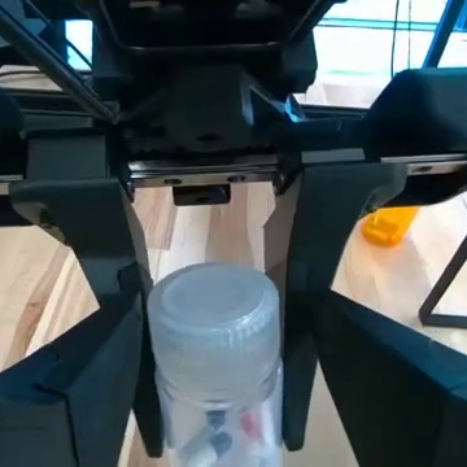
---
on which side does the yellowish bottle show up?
Right
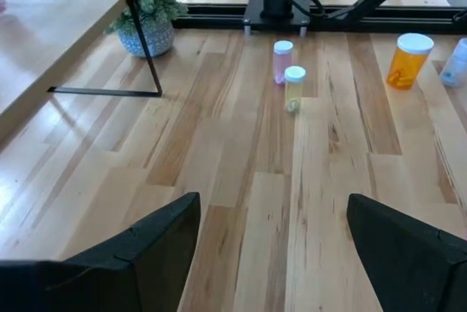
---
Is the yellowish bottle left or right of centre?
Right
